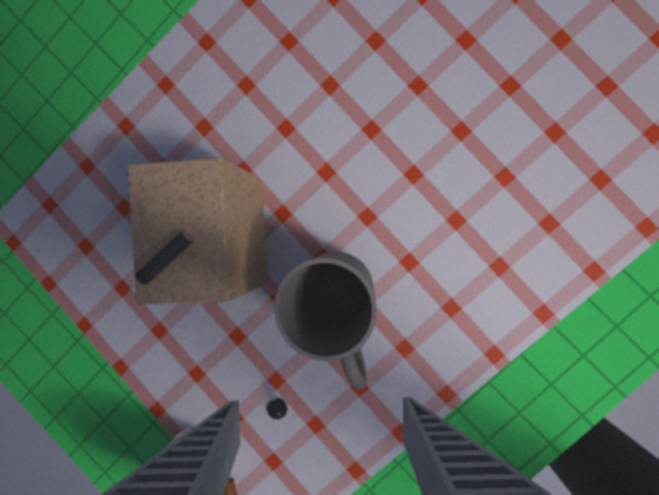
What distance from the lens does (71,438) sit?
37.3 centimetres

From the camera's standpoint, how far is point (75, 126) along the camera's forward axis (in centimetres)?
36.2

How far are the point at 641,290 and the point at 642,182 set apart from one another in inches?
3.61

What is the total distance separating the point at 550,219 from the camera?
1.052ft

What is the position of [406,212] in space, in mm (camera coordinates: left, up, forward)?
(-69, 32, 333)

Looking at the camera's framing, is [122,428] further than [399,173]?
Yes

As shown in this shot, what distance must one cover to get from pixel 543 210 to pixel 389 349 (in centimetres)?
18.2

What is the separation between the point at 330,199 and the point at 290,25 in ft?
0.53

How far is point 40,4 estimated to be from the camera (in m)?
0.36

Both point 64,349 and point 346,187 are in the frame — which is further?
point 64,349

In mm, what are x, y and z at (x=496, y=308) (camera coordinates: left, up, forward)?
(-148, -54, 327)

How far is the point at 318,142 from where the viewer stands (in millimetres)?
338

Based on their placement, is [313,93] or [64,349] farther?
[64,349]

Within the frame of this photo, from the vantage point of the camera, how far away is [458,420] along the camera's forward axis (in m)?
0.33

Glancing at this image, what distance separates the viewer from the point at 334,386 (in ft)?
1.13

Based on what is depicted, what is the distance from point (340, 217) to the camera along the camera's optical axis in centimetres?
33.9

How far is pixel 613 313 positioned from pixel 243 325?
0.33 metres
